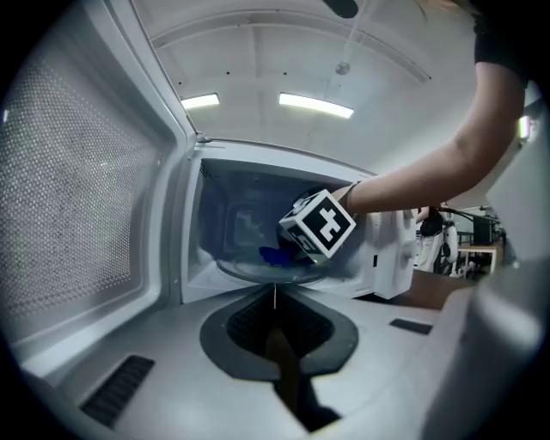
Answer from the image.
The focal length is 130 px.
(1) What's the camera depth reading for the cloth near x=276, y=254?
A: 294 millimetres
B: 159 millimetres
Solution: A: 294 millimetres
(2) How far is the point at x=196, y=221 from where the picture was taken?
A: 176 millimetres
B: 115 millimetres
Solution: A: 176 millimetres
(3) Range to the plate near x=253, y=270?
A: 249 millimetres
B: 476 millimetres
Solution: A: 249 millimetres
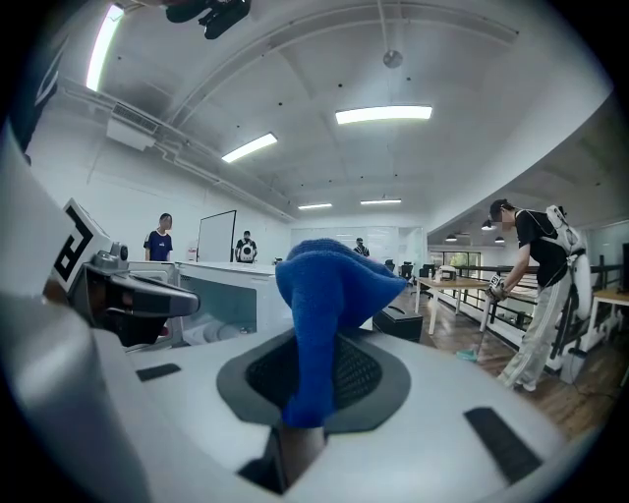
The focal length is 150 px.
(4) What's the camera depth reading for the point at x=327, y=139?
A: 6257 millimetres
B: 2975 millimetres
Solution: B: 2975 millimetres
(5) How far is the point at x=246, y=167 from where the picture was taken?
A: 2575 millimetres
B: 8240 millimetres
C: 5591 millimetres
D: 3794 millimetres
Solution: D: 3794 millimetres
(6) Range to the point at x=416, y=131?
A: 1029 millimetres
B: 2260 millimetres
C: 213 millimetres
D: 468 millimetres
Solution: B: 2260 millimetres
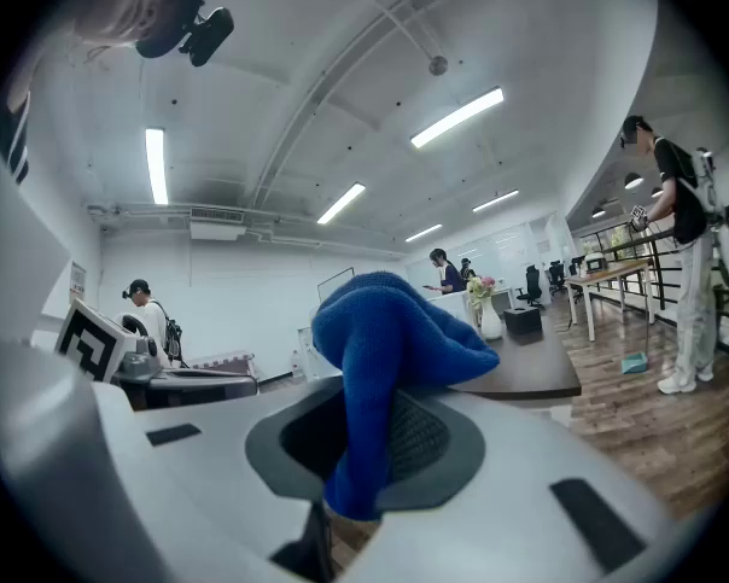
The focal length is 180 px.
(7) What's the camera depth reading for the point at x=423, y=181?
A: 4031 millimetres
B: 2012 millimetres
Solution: A: 4031 millimetres
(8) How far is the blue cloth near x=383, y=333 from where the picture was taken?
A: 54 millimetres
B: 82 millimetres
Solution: B: 82 millimetres
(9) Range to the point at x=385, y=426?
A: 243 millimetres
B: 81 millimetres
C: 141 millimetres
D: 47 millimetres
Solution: B: 81 millimetres
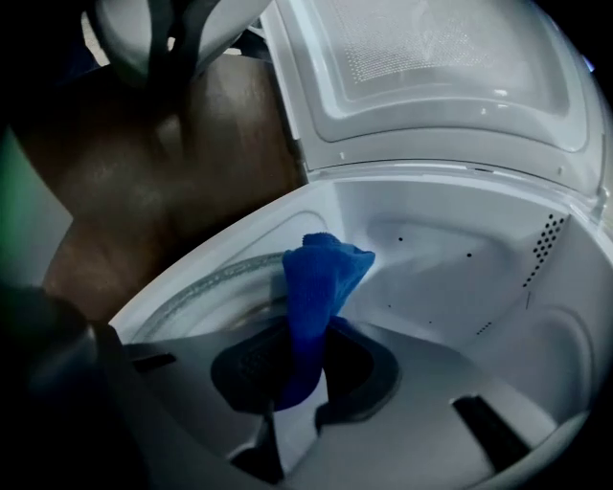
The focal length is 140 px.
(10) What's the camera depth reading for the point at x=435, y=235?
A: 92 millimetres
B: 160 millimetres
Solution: A: 92 millimetres
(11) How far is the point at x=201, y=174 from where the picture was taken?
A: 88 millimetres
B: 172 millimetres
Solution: A: 88 millimetres
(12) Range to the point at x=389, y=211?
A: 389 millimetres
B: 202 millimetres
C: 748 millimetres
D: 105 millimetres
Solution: D: 105 millimetres
